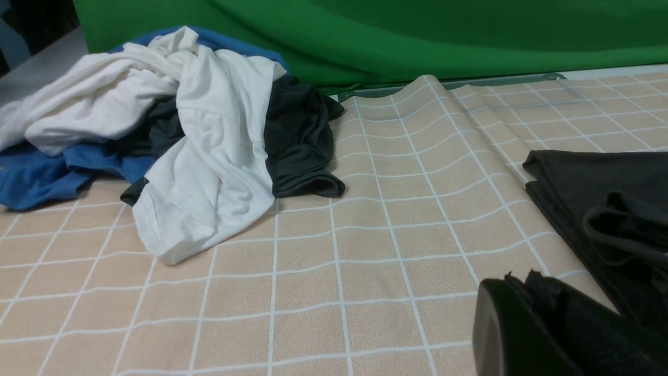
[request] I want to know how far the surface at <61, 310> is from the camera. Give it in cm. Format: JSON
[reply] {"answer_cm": 32.9}
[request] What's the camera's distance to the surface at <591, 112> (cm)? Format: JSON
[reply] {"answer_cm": 52.5}
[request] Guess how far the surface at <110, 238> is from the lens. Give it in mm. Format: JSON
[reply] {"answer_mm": 395}
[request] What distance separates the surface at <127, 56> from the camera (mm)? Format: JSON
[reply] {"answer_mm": 504}
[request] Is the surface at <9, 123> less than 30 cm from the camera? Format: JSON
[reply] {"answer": false}
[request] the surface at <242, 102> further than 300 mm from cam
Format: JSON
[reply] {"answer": true}
